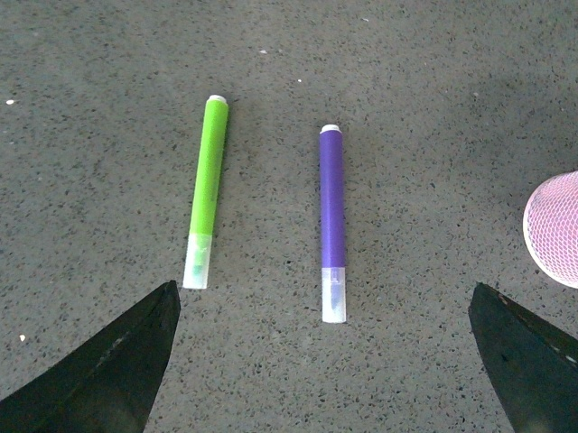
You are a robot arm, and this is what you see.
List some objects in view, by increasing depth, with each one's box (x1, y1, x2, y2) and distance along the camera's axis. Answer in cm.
1. pink mesh cup: [523, 171, 578, 288]; 22.6 cm
2. green marker: [183, 96, 228, 289]; 23.4 cm
3. purple marker: [320, 124, 346, 323]; 24.5 cm

